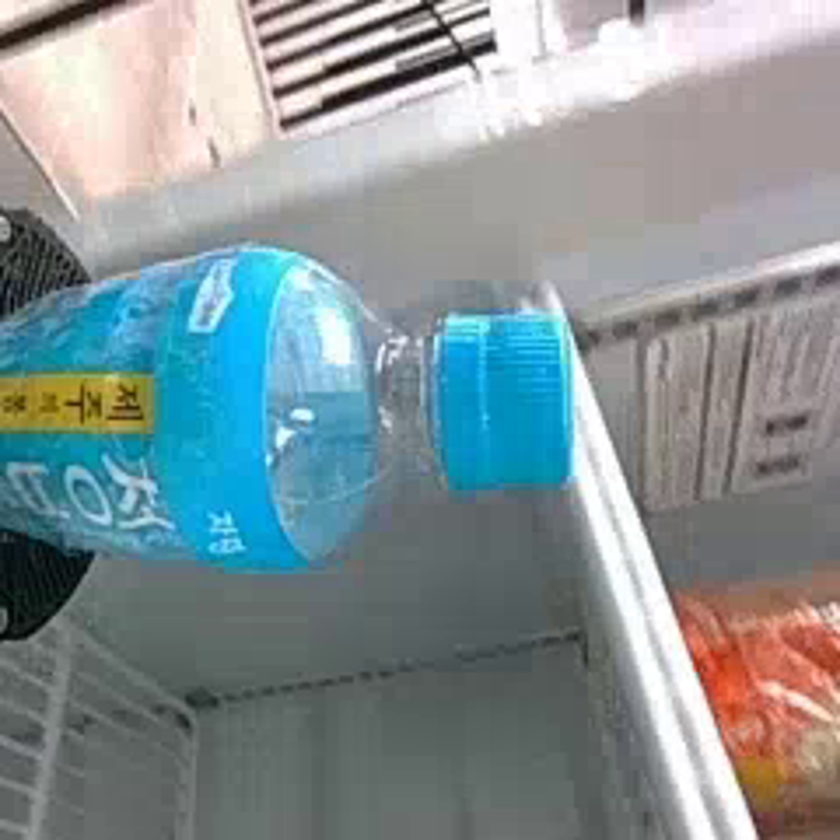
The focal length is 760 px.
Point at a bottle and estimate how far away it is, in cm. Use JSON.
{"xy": [190, 411], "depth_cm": 11.0}
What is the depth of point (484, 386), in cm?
11.7
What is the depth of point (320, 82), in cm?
336.1
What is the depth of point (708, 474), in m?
0.36
